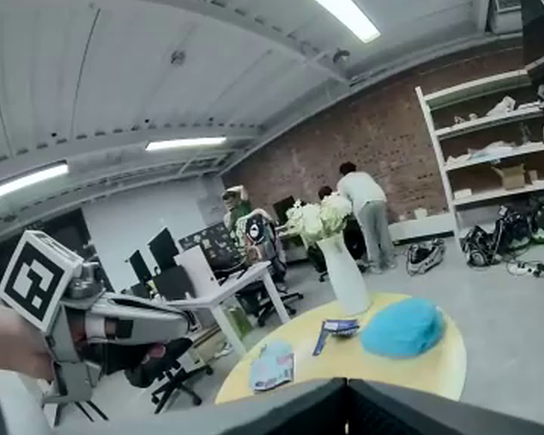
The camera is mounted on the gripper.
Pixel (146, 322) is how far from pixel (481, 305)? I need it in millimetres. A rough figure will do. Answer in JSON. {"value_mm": 1885}
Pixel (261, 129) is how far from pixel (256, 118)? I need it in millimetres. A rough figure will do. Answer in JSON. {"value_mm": 399}
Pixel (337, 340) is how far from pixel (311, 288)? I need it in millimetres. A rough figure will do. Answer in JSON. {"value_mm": 2646}
